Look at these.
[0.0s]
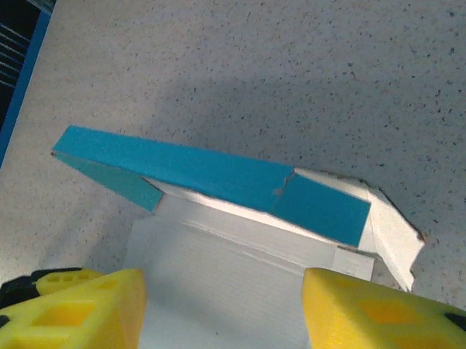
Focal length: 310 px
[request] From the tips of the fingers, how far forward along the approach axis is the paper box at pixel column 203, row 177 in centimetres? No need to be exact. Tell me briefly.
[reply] 7 centimeters.
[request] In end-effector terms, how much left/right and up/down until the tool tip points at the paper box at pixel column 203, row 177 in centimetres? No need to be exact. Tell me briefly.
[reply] It needs 1 centimeter to the left and 0 centimeters up.
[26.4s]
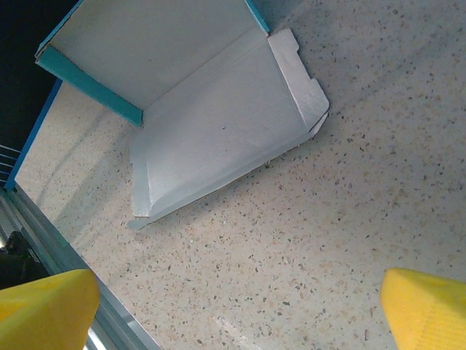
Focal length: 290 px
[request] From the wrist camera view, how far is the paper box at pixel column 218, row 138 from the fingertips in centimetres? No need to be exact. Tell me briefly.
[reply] Around 22 centimeters, I'd say.
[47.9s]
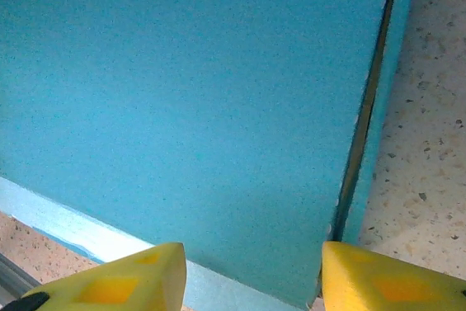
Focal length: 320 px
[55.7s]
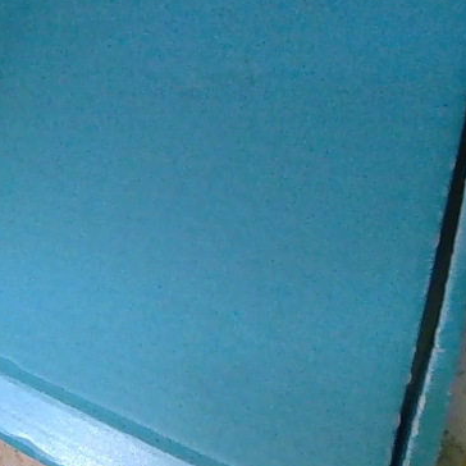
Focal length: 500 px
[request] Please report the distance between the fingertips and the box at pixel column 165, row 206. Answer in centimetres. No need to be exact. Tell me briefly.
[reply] I estimate 5 centimeters.
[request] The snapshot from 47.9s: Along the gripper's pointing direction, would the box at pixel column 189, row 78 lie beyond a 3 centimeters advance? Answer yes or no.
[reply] Yes
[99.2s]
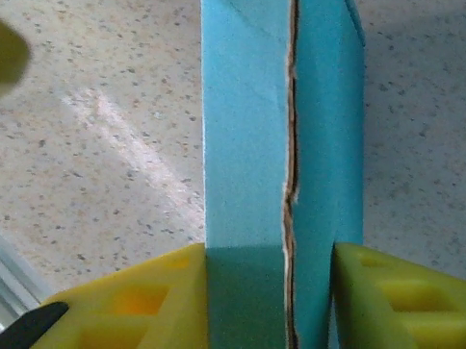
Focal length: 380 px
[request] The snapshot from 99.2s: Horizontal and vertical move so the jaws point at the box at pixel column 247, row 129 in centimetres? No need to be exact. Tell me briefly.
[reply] Shift 1 centimeter to the left and 4 centimeters up.
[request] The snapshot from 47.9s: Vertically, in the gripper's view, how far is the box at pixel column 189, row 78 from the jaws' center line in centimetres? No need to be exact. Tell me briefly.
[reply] Moving 4 centimeters up aligns it.
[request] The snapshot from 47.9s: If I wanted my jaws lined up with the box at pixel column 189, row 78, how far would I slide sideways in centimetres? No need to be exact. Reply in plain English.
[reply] For the box at pixel column 189, row 78: 2 centimeters to the left.
